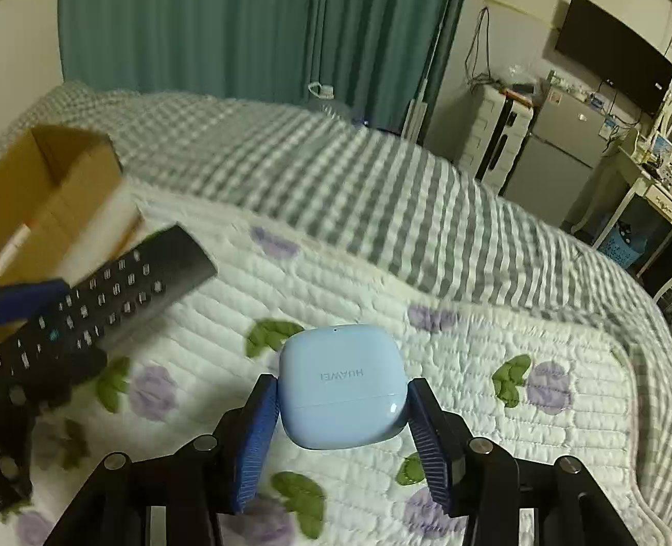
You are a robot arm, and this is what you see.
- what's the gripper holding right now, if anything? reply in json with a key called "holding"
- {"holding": "light blue huawei case"}
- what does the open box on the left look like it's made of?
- brown cardboard
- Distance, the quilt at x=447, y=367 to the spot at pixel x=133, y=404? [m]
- 0.245m
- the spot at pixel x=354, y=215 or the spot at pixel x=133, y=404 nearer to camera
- the spot at pixel x=133, y=404
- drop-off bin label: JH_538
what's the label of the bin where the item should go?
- JH_538
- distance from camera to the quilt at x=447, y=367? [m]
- 0.226m
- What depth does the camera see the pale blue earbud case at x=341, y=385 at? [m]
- 0.102m
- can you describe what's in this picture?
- a gripper holds a small light blue huawei case above a bed with a floral quilted cover and checked bedding, with a cardboard box and a black remote on the left and a fridge and tv in the background.
